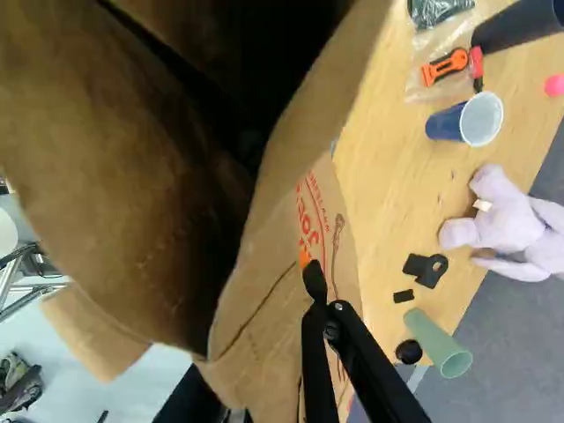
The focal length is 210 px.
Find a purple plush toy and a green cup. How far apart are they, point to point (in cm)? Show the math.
Purple plush toy: at (507, 221), depth ≈ 45.8 cm
Green cup: at (436, 345), depth ≈ 53.0 cm
Gap across the image ≈ 33.4 cm
Depth gap = 53.0 − 45.8 = 7.2 cm
Straight-line distance = √(gap across the image² + depth gap²) = √(33.4² + 7.2²) = 34.2 cm
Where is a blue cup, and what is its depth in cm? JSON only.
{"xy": [458, 120], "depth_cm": 39.2}
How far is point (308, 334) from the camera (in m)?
0.108
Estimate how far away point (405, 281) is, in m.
0.614
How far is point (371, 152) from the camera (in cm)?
49.5
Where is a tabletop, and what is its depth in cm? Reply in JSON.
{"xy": [388, 168], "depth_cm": 51.0}
